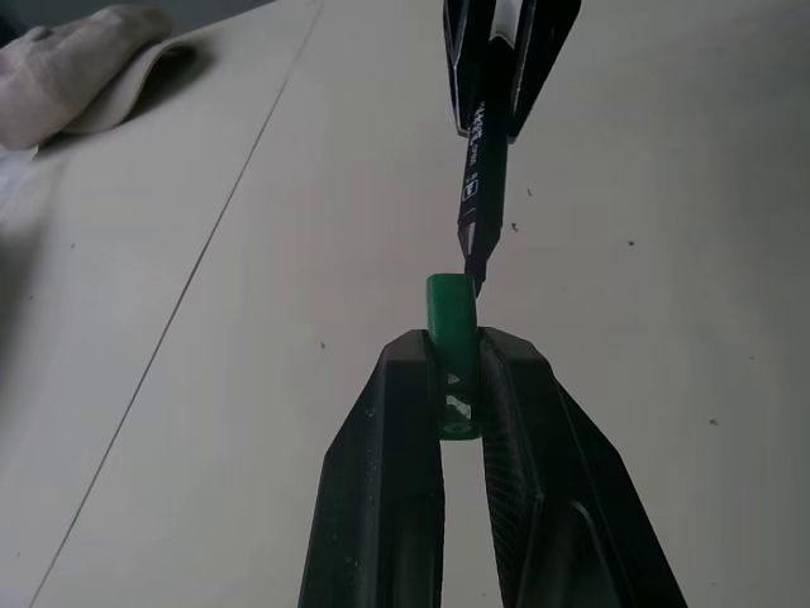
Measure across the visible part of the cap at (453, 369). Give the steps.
Actual span ≈ 3.2 cm
Edge pixels: (449, 274), (457, 440)
Span in pixels = sqrt((457 - 449)^2 + (440 - 274)^2) = 166 px
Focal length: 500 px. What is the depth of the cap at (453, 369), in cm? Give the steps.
Distance = focal length * actual span / span in pixels = 500 * 3.2 / 166 = 9.6 cm
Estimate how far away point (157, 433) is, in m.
0.200
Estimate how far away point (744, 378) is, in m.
0.145
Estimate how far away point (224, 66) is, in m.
0.418
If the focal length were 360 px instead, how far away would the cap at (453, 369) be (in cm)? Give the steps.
Distance = focal length * actual span / span in pixels = 360 * 3.2 / 166 = 6.9 cm
